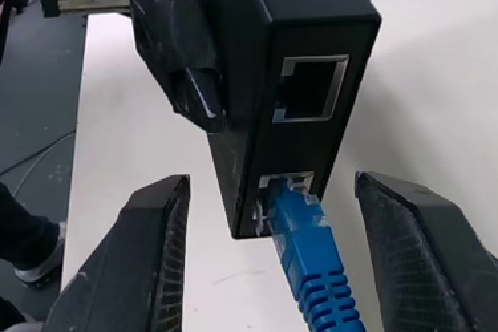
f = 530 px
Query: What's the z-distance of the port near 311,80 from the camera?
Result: Looks like 10.2 cm.
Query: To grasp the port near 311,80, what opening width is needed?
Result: Somewhere near 1.3 cm.
